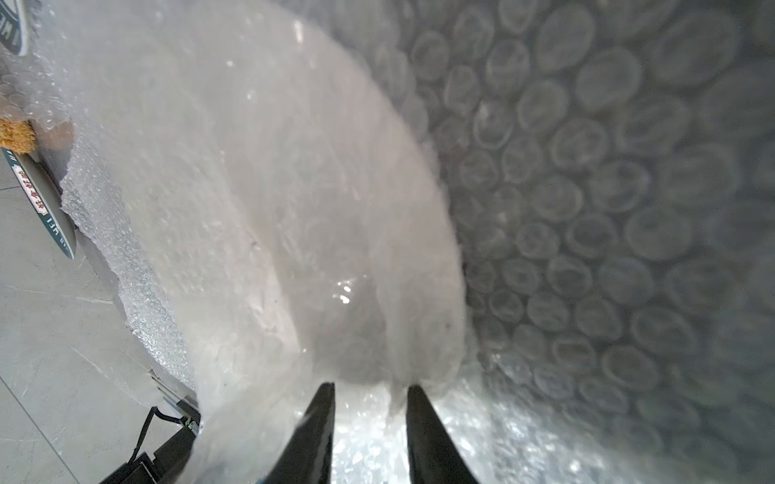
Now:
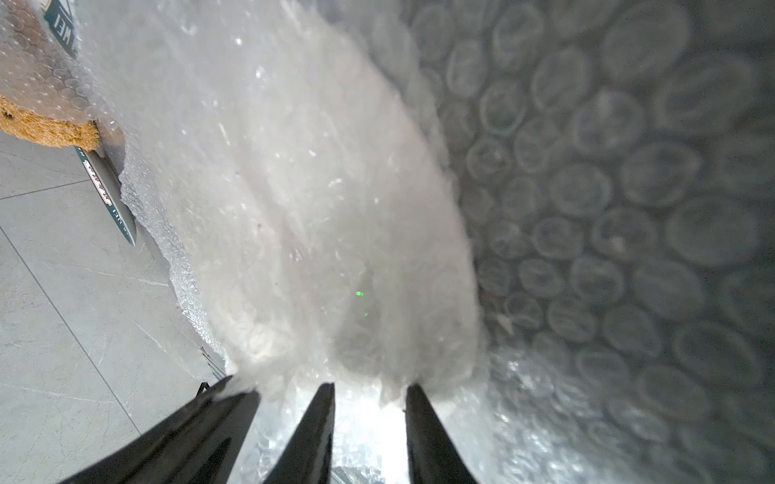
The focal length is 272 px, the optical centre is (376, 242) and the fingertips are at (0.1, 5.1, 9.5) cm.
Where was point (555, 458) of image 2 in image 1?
[530, 441]
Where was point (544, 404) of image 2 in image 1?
[522, 391]
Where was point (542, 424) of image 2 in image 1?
[520, 410]
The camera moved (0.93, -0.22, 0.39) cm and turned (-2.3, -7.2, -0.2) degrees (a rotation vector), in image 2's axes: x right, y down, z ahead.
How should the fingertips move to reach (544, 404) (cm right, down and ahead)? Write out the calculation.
Same point in image 1: (522, 391)
Lens distortion: small
With the camera's turn undone = (522, 391) rotated by (2.3, 7.2, 0.2) degrees = (565, 389)
Disparity in x = 565 - 544 = 21 px
Pixels from centre = 565 - 376 = 189 px
Depth = (focal length * move right - pixels from centre * move ahead) / disparity = (272 * 0.93 - 189 * 0.39) / 21 = (252.96 - 73.71) / 21 = 179.25 / 21 = 8.5 cm
Right of the camera: about 5.3 cm
Down from the camera: about 4.8 cm
Offset = (right, down, depth) - fingertips = (5.3, 4.8, 8.5) - (0.1, 5.1, 9.5) = (5.2, -0.3, -1.0) cm
Between the fingers? no
